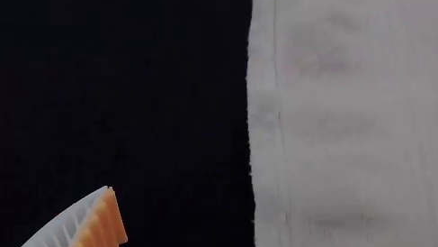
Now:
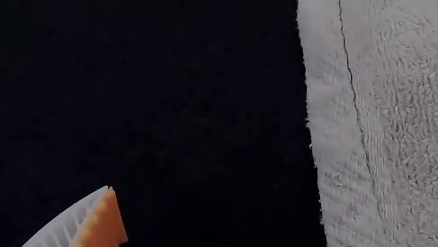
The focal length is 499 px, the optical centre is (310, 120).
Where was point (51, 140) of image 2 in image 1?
[113, 28]
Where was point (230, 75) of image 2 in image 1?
[217, 10]
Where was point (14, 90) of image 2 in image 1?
[91, 1]
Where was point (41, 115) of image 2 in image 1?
[108, 16]
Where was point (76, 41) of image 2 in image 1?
out of view
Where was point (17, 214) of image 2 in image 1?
[84, 62]
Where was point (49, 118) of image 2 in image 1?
[113, 18]
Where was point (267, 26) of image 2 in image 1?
out of view
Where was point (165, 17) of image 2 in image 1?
out of view
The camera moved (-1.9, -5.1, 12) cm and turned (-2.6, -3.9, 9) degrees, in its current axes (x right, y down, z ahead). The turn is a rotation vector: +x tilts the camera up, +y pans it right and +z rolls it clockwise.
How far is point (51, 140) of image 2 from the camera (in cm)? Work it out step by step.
Match in image 1: (113, 28)
Lens distortion: too large to triangulate
Depth ≈ 13.0 cm
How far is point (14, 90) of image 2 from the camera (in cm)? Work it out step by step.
Match in image 1: (91, 1)
Lens distortion: too large to triangulate
Depth ≈ 13.9 cm
